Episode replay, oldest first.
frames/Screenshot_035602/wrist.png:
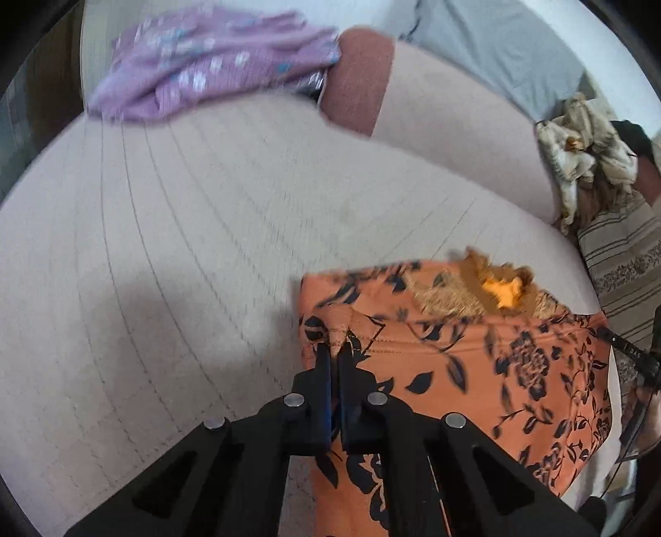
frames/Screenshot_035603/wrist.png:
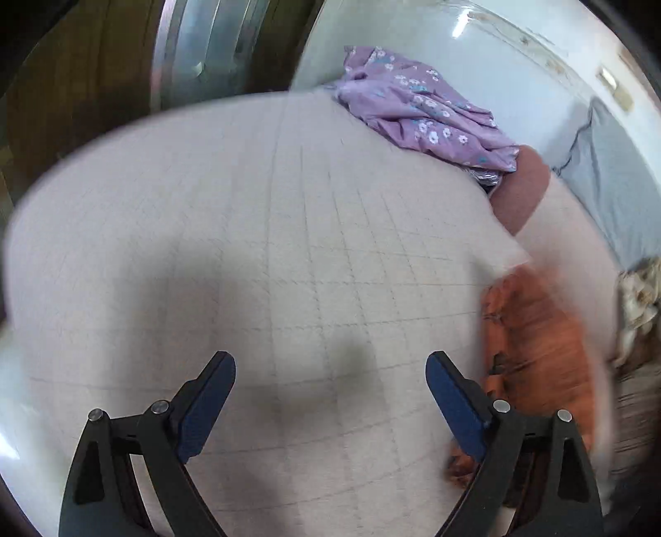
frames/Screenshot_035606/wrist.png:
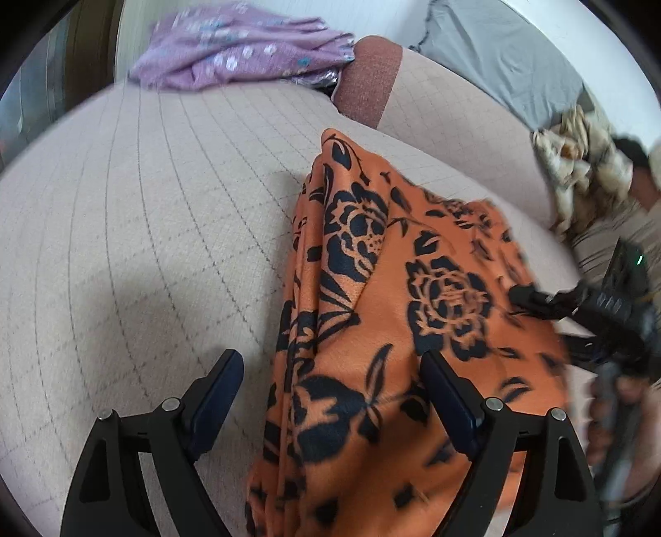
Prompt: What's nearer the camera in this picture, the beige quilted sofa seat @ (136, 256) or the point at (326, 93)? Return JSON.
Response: {"estimate": "beige quilted sofa seat @ (136, 256)"}

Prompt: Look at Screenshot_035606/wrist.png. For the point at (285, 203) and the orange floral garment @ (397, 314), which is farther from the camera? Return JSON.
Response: {"estimate": "point at (285, 203)"}

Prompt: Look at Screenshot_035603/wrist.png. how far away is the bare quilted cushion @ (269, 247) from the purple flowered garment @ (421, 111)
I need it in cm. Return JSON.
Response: {"estimate_cm": 45.8}

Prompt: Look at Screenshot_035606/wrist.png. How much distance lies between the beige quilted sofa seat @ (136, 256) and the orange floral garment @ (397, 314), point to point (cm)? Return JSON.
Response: {"estimate_cm": 16.4}

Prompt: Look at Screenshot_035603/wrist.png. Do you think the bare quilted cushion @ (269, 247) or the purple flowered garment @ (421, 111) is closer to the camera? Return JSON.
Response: {"estimate": "bare quilted cushion"}

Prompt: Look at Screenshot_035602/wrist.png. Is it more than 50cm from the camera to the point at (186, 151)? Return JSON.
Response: {"estimate": false}

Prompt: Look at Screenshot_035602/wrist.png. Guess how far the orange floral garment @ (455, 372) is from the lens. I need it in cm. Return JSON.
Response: {"estimate_cm": 15.6}

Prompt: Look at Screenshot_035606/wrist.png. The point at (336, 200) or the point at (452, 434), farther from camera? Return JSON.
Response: {"estimate": "point at (336, 200)"}

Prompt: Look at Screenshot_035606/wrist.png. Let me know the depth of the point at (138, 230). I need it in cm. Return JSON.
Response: {"estimate_cm": 13.8}

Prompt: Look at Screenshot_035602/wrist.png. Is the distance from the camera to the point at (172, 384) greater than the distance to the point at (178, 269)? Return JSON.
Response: {"estimate": false}

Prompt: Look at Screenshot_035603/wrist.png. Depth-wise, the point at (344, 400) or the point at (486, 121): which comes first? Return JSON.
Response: {"estimate": "point at (344, 400)"}

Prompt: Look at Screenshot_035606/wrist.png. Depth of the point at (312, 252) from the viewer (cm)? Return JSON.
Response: {"estimate_cm": 13.0}

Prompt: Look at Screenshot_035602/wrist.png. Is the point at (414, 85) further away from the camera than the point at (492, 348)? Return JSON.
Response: {"estimate": true}

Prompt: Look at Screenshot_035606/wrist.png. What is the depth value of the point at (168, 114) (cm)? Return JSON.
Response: {"estimate_cm": 21.8}

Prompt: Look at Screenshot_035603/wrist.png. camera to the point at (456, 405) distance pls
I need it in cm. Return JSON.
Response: {"estimate_cm": 7.6}

